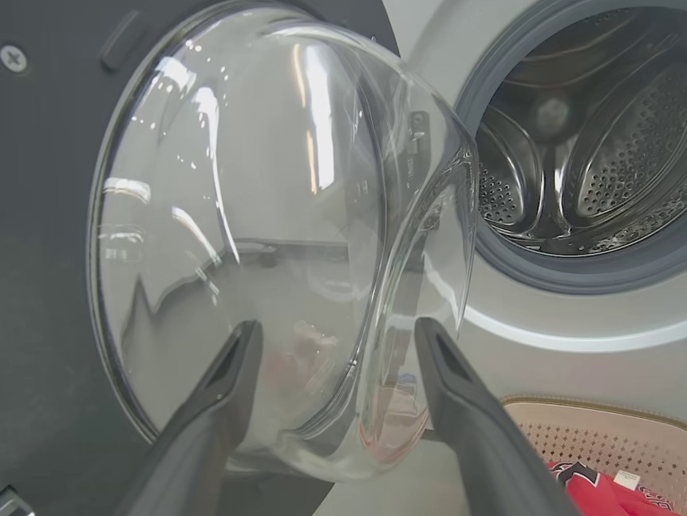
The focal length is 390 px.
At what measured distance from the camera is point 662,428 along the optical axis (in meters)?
0.475

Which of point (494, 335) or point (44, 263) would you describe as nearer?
point (44, 263)

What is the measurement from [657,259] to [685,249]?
0.093 ft

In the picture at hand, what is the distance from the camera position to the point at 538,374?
521 millimetres

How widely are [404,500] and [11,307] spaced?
540 mm

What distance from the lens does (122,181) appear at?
5.36 inches

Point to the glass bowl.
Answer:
(268, 222)

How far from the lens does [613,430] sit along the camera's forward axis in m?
0.504

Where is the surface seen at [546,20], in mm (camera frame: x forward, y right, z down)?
(385, 192, -225)

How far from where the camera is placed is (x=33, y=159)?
0.113 m

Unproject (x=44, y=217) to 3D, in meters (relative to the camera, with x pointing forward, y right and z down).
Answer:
(0.116, -0.091, -0.012)

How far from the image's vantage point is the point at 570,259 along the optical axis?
18.25 inches

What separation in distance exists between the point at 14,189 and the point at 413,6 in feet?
1.281

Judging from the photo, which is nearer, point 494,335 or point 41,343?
point 41,343

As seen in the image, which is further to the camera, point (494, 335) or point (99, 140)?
point (494, 335)

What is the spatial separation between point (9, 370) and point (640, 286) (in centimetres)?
55.3

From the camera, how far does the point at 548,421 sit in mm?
533

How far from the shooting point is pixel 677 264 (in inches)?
16.81
